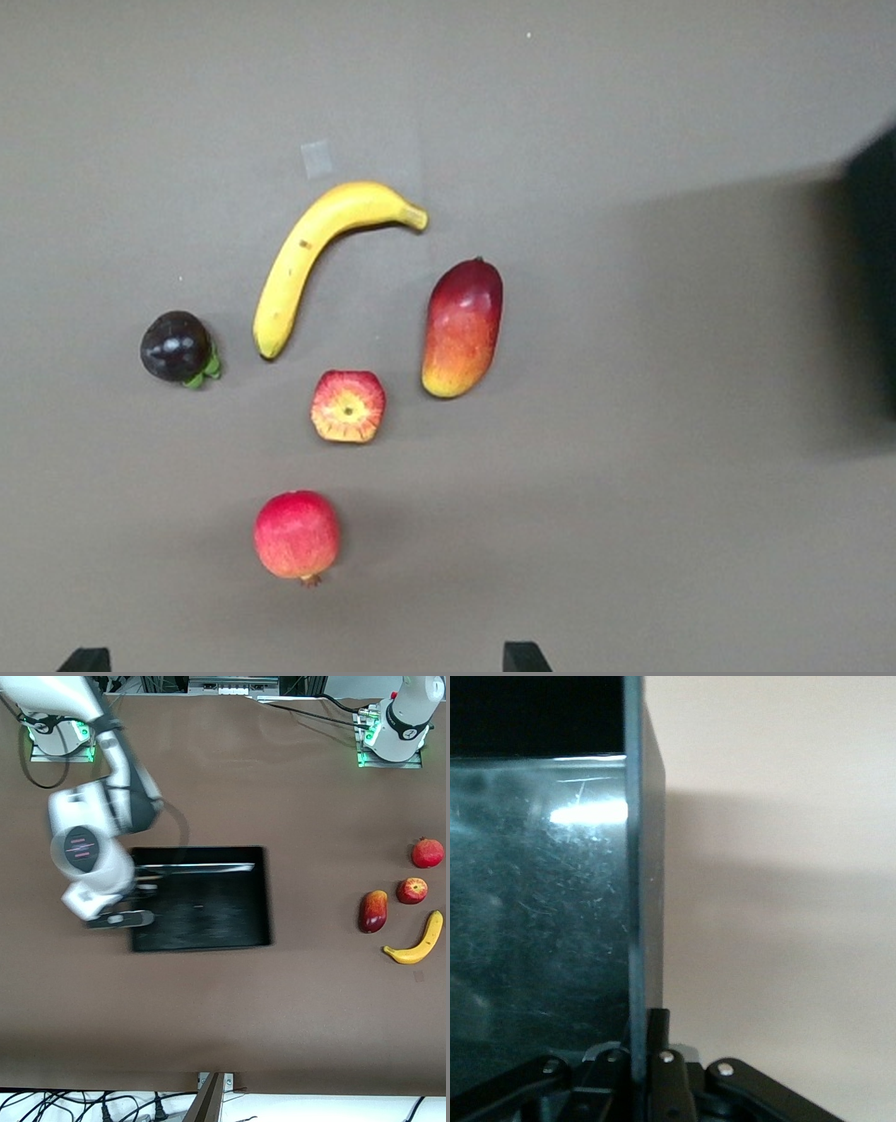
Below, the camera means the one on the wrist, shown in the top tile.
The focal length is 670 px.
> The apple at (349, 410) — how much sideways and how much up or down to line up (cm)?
right: 0.6 cm; up: 2.7 cm
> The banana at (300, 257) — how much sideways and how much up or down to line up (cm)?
left: 3.7 cm; up: 15.6 cm
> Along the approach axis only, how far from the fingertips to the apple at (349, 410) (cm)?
40.2 cm
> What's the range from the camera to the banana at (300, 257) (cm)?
56.6 cm
